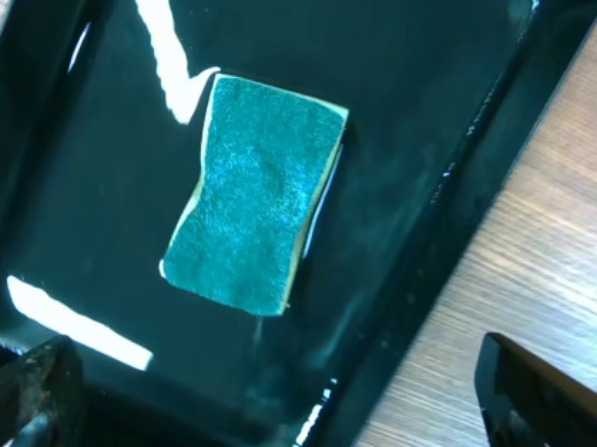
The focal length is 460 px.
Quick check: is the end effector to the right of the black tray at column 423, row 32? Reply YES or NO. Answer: NO.
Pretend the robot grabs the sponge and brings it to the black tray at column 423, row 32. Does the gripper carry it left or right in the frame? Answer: right
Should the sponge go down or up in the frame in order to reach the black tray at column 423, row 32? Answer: up
